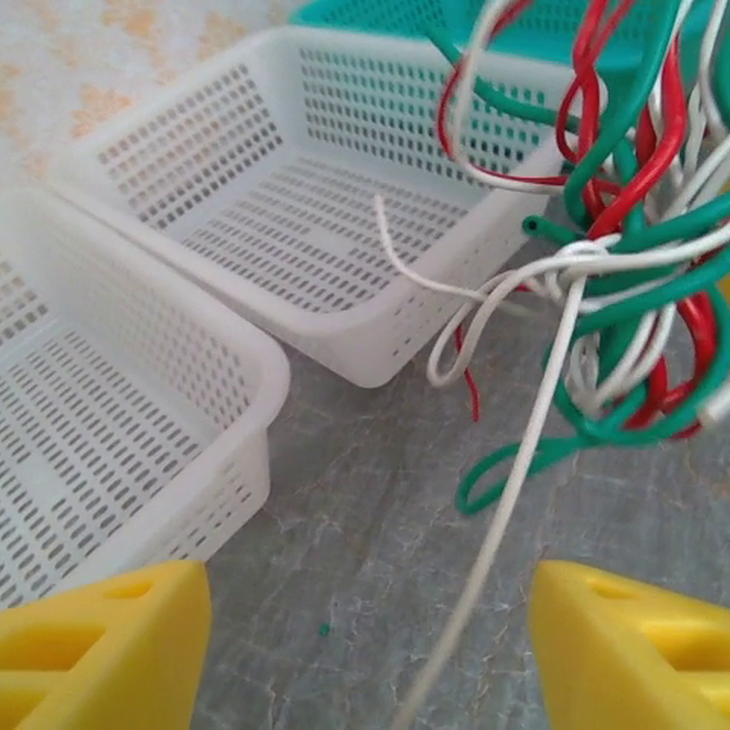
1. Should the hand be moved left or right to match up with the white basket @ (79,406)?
Left.
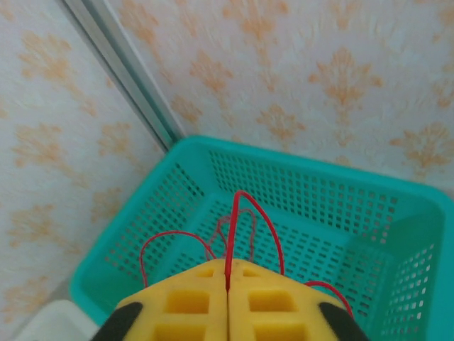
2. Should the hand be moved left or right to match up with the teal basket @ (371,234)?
Right.
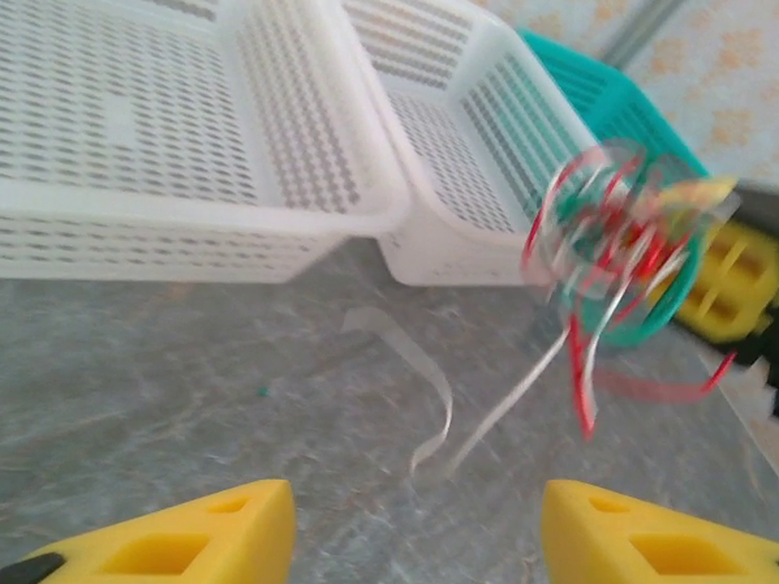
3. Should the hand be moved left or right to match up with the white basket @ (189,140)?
Left.
